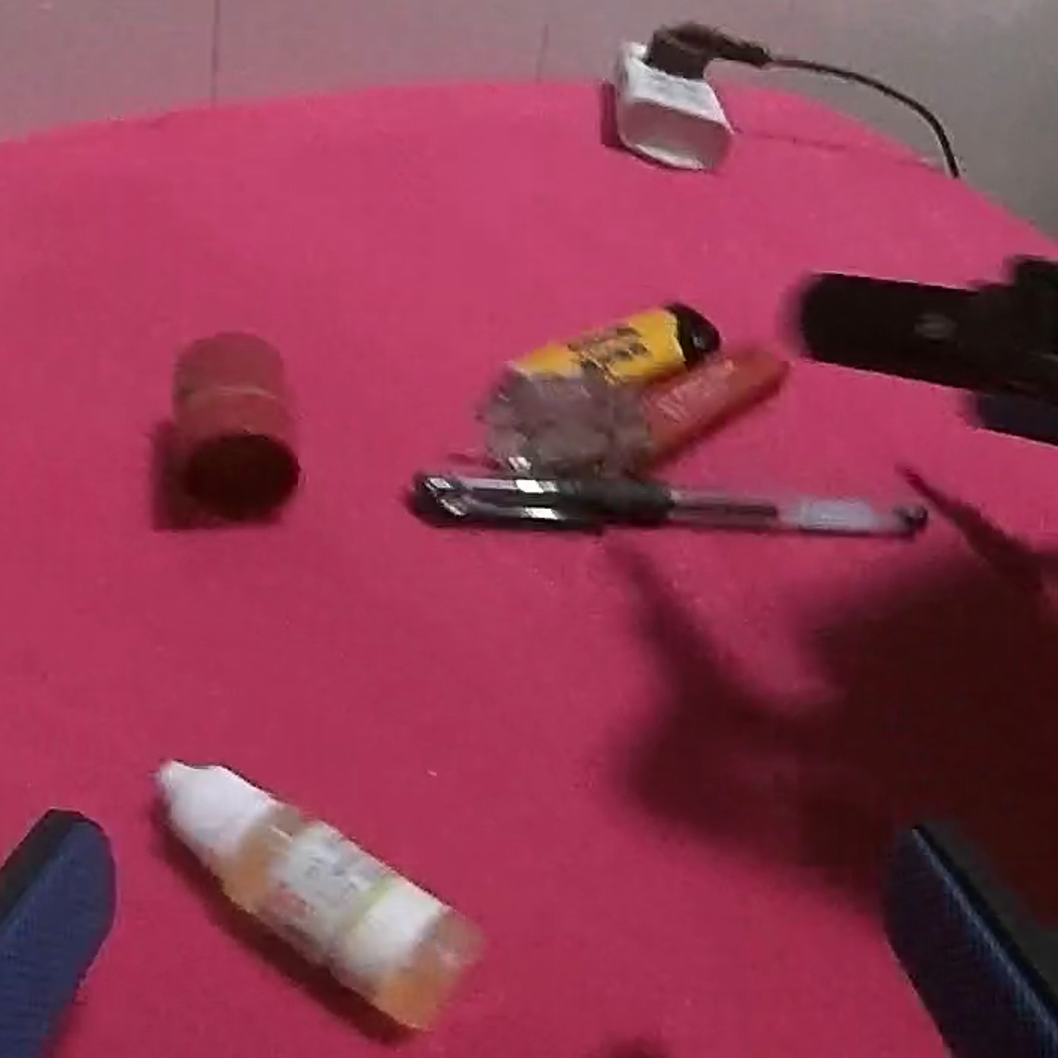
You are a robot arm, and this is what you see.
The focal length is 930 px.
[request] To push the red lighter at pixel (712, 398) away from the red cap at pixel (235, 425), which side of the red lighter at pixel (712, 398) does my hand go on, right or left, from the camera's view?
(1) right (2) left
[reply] (2)
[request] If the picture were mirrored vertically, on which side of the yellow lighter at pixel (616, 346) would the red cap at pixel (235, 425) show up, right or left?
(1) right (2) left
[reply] (2)
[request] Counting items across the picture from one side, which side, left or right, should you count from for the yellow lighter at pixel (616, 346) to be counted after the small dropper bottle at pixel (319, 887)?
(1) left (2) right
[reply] (1)
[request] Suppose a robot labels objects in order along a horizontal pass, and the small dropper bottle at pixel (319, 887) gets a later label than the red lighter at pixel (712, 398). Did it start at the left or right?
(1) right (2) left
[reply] (1)
